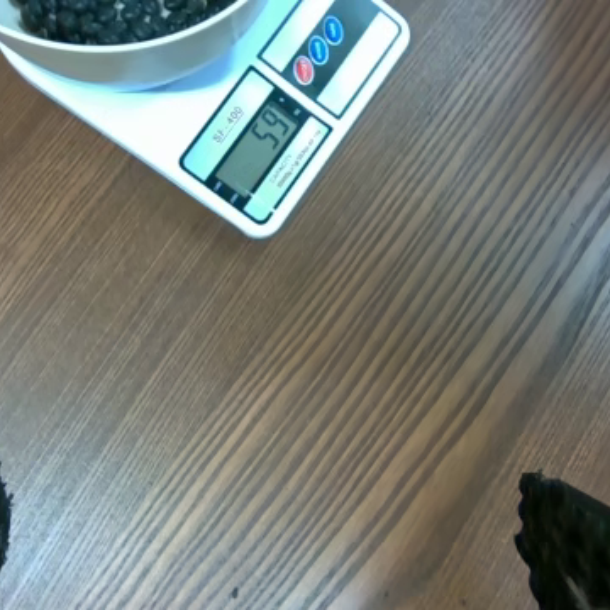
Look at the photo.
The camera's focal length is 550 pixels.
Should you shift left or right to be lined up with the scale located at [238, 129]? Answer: Left
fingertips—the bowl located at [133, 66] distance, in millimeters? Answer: About 187 millimeters
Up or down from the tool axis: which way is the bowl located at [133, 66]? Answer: Up
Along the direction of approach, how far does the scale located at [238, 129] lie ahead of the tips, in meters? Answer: About 0.226 meters
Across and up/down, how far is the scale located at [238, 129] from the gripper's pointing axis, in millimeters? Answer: Left by 20 millimeters, up by 29 millimeters
